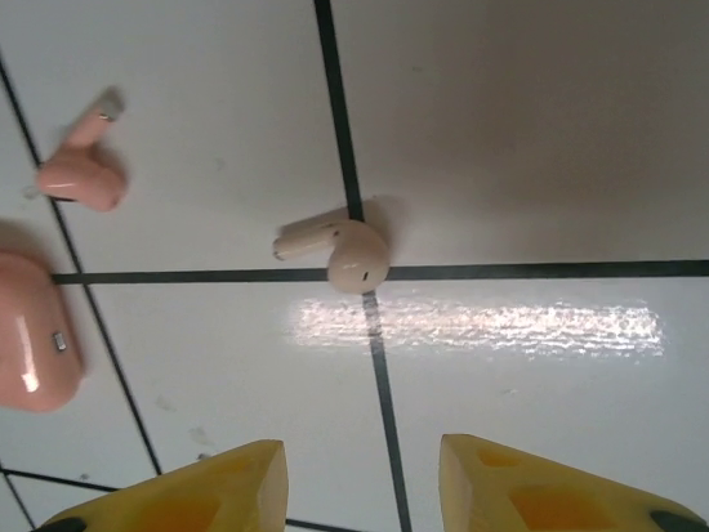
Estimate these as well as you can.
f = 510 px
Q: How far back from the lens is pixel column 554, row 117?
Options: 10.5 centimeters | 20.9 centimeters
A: 10.5 centimeters
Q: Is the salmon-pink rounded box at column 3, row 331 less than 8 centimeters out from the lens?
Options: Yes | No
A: No
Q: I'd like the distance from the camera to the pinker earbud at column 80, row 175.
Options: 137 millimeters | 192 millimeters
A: 137 millimeters
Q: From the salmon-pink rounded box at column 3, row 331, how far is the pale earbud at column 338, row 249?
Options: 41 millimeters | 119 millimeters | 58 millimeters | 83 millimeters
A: 119 millimeters
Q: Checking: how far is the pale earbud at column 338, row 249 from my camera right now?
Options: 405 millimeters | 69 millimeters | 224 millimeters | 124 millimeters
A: 124 millimeters
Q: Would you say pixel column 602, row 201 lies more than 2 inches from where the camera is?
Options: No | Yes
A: Yes
